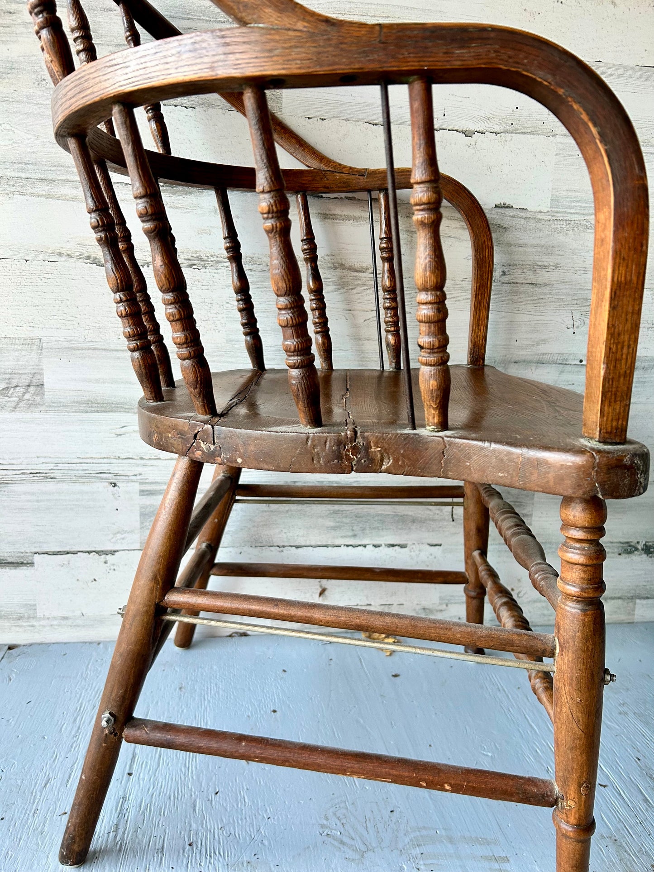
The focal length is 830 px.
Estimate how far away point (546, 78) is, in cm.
59.8
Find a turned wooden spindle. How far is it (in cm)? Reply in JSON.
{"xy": [430, 259], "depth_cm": 62.5}
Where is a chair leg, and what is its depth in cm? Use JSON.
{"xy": [132, 656], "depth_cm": 77.3}
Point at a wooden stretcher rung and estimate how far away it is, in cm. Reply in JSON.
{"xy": [343, 763], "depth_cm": 73.2}
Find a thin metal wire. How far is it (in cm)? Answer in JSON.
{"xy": [360, 642], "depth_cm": 73.1}
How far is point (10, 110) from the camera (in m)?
1.027
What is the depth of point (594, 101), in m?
0.601
